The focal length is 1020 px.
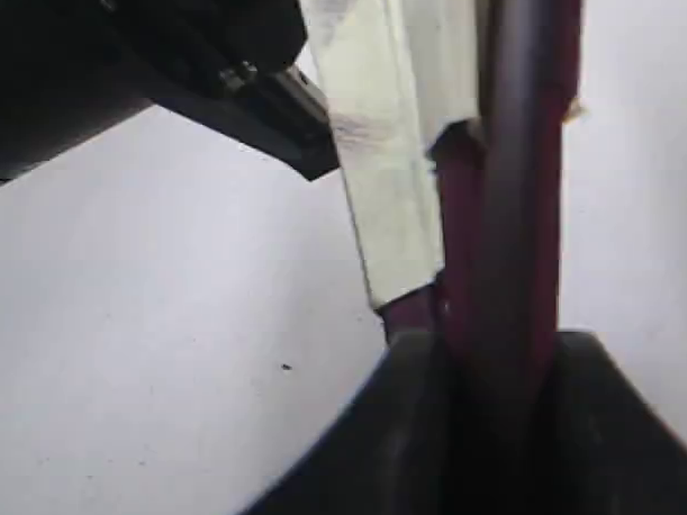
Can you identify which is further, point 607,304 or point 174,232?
point 174,232

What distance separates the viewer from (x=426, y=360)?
106 millimetres

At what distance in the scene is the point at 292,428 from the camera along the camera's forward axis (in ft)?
1.207

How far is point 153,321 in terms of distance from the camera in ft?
1.457

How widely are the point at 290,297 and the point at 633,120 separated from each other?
0.148 m

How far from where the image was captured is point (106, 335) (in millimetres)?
456

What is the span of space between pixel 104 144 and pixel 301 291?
0.631 feet

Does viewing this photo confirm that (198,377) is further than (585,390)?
Yes

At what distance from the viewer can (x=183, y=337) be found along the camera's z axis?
427 millimetres

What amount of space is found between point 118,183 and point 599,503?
46.2cm

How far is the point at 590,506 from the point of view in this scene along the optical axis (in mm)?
79

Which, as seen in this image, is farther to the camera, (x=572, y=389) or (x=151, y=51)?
(x=151, y=51)

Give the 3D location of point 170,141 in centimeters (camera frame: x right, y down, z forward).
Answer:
(-8.4, -5.8, 51.5)

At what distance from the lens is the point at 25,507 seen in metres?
0.423

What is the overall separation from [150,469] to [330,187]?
5.00 inches

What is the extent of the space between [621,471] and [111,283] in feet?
1.350

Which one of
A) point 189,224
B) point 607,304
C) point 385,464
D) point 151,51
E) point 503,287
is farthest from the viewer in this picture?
point 189,224

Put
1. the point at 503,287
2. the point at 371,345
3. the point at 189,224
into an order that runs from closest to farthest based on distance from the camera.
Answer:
the point at 503,287 < the point at 371,345 < the point at 189,224

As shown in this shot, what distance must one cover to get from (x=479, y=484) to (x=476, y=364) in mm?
12

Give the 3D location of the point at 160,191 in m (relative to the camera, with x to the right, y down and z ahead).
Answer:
(-0.085, -0.031, 0.495)

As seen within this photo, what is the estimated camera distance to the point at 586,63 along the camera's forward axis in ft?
1.264

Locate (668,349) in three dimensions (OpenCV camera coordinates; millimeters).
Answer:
(97, 28, 300)

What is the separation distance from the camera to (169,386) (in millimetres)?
417
